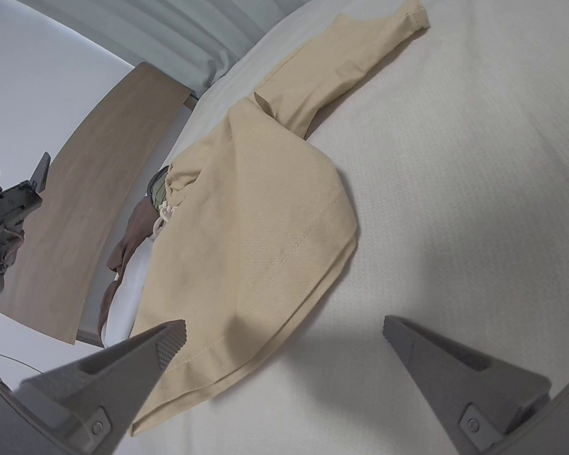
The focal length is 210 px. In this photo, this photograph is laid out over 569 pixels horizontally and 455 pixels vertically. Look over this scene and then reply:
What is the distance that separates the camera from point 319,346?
10.1 centimetres

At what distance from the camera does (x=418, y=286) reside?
80mm

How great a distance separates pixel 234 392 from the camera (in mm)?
124

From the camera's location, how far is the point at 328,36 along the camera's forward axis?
249 millimetres

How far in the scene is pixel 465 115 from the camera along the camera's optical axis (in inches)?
3.30

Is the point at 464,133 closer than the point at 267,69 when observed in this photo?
Yes

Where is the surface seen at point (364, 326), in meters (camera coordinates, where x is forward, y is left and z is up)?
(0.090, -0.037, -0.046)

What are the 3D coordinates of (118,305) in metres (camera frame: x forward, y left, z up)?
(0.359, 0.345, -0.167)

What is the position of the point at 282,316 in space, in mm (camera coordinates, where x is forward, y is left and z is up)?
(107, 1, -46)

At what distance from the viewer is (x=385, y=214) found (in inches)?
4.08

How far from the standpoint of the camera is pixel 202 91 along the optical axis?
3.681 feet

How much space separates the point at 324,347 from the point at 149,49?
1.548 m

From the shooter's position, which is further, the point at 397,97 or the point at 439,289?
the point at 397,97

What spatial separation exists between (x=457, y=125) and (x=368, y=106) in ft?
0.230

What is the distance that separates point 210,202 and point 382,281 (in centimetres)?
11.9

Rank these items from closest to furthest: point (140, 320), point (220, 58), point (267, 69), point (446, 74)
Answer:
1. point (446, 74)
2. point (140, 320)
3. point (267, 69)
4. point (220, 58)

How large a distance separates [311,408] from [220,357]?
0.057 meters

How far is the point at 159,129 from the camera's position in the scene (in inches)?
39.31

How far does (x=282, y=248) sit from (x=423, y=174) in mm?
83

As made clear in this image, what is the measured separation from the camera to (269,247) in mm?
115

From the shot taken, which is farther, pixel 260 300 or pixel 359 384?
pixel 260 300

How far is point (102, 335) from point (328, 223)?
632 mm

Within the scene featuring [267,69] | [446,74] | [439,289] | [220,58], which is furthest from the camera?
[220,58]
